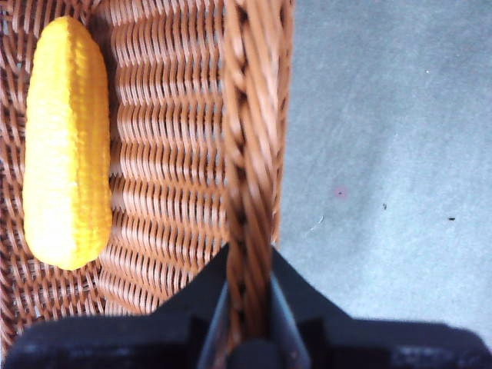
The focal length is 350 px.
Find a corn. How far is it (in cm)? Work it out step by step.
Location: (65, 192)
Endpoints: (63, 17), (68, 269)
Apparent size = sqrt((68 - 63)**2 + (269 - 17)**2) = 252 px
True size ~ 14.5 cm
Depth = focal length * true size / apparent size = 350 * 14.5 / 252 = 20.1 cm
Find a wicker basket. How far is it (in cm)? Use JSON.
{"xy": [187, 107], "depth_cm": 18.3}
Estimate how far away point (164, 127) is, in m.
0.194
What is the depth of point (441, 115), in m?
0.278
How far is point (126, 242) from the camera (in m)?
0.220
